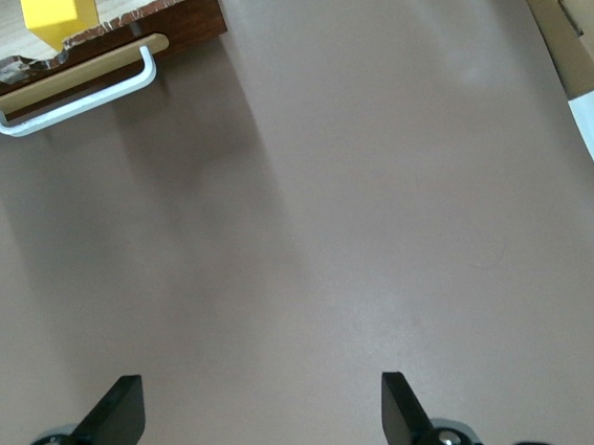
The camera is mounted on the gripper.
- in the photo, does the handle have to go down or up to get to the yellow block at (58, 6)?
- Up
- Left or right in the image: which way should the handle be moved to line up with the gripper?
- Right
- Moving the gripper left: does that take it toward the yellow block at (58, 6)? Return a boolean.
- True
